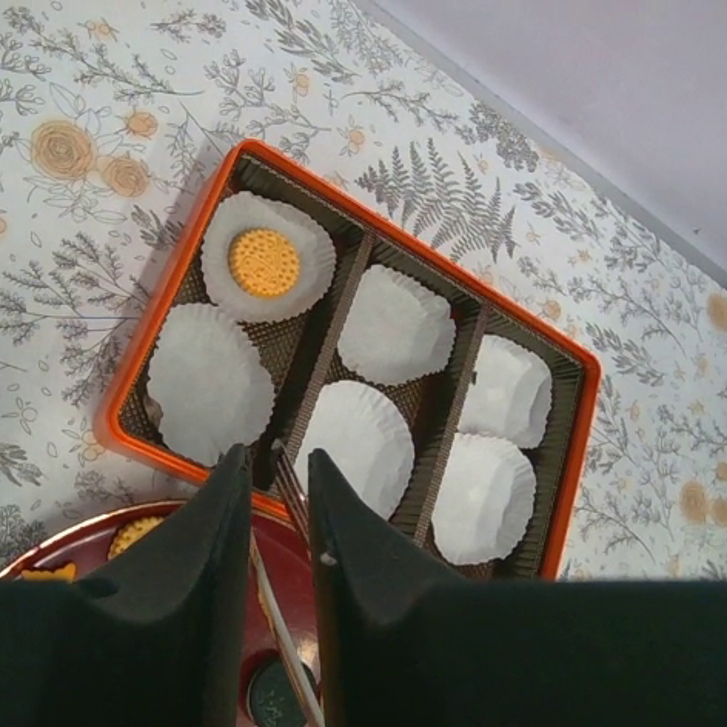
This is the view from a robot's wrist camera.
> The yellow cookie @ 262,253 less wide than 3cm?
No.
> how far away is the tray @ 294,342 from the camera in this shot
Approx. 44.4cm.
